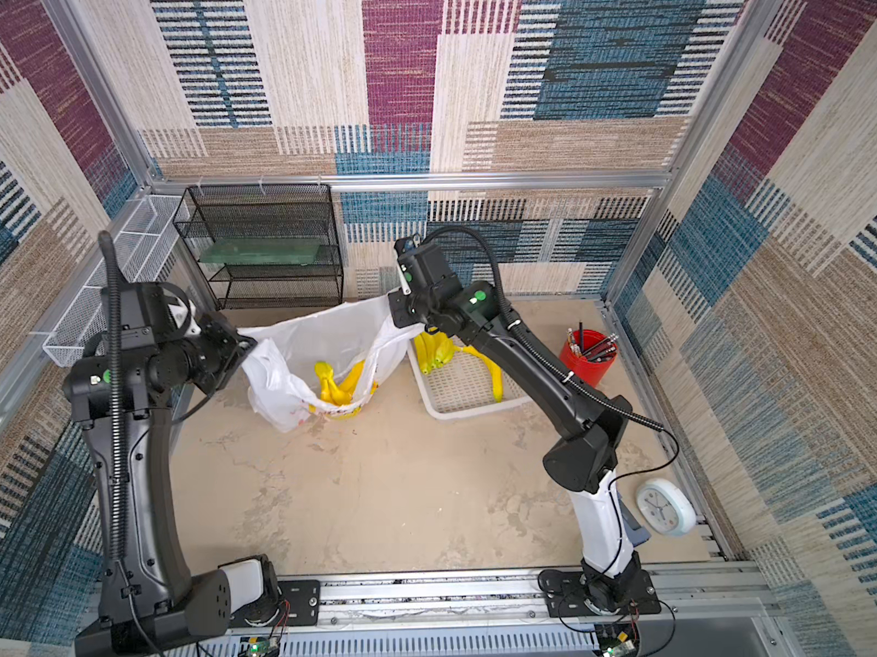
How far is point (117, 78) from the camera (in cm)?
79.6
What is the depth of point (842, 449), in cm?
62.4
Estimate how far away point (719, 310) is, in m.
0.857
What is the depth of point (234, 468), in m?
0.916
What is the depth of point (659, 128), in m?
0.898
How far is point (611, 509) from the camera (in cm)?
59.7
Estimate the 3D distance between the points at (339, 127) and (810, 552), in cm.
114.7
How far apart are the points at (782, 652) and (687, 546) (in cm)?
18.7
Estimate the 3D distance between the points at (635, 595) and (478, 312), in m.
0.621
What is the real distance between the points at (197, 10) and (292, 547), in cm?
98.7
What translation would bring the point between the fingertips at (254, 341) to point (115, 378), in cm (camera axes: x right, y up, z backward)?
-3.9, -3.5, 26.4
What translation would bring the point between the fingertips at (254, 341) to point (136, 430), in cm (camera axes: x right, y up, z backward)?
-1.5, -8.2, 27.2
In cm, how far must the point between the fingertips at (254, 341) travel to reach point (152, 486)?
30.0
